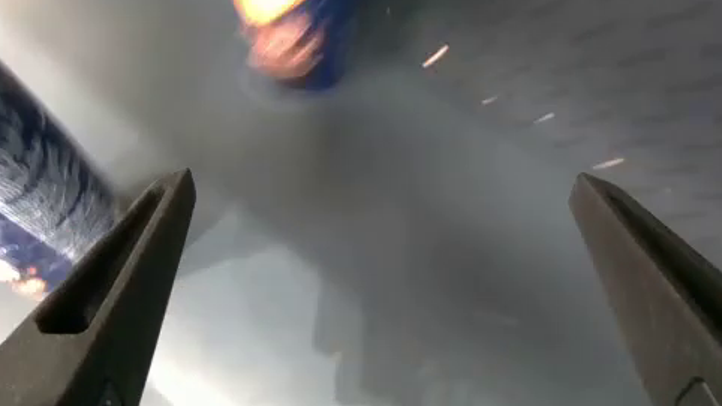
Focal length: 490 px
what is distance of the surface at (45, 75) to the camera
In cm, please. About 33.6 cm from the camera.
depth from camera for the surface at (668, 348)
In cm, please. The camera is 8.7 cm from the surface at (668, 348).
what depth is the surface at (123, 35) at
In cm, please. Close to 35.6 cm.
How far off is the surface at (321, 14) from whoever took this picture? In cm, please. I'd say 28.2 cm.
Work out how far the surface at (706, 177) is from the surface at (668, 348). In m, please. Roughly 0.220 m in a straight line.
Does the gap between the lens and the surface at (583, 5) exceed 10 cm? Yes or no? Yes
